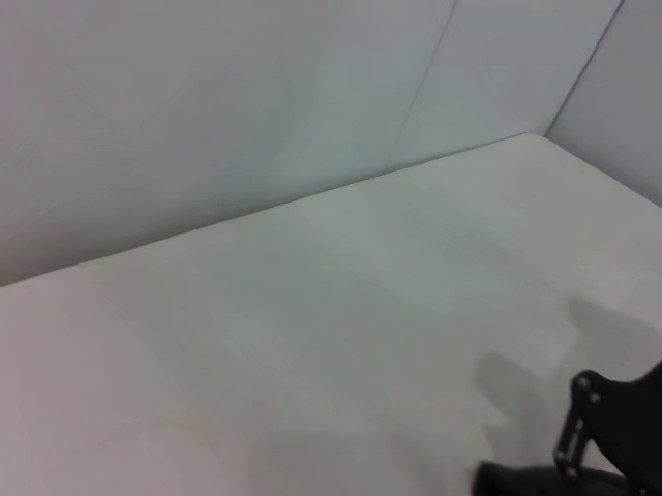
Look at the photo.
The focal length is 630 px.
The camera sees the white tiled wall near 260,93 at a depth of 45 cm.
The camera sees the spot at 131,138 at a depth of 40 cm.
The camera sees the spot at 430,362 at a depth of 44 cm.
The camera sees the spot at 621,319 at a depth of 57 cm.
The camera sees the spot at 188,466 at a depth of 32 cm.
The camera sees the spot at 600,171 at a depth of 85 cm.
